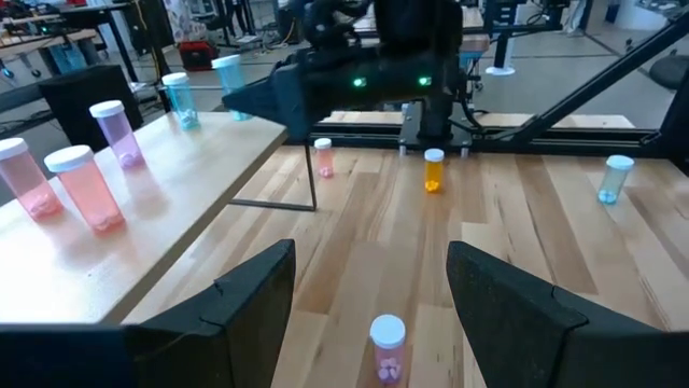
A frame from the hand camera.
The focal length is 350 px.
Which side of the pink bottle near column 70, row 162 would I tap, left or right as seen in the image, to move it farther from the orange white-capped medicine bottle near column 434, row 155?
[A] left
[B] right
[B]
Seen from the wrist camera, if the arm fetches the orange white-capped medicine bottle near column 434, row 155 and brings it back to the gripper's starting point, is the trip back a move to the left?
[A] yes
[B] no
[A]
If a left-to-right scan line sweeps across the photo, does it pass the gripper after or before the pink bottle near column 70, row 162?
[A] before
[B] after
[B]
